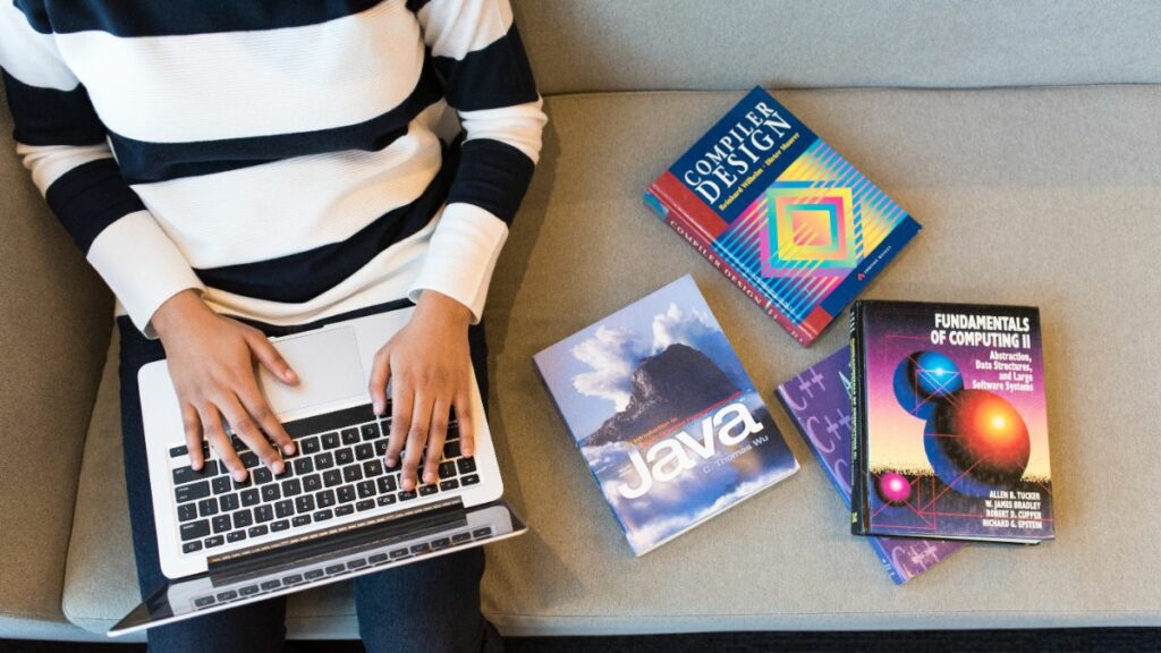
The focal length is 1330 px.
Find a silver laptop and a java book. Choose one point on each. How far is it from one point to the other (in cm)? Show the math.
Silver laptop: pixel (311, 488), depth: about 117.9 cm
Java book: pixel (664, 415), depth: about 130.9 cm
Offset in the image plane: about 32.6 cm
Depth offset = 130.9 - 117.9 = 13.0 cm
Distance = sqrt(offset in the image plane^2 + depth offset^2) = sqrt(32.6^2 + 13.0^2) = 35.1 cm
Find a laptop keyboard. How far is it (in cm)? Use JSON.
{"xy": [304, 480], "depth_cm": 118.2}
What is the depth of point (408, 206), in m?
1.28
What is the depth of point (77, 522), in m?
1.29
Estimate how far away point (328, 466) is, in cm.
118.7
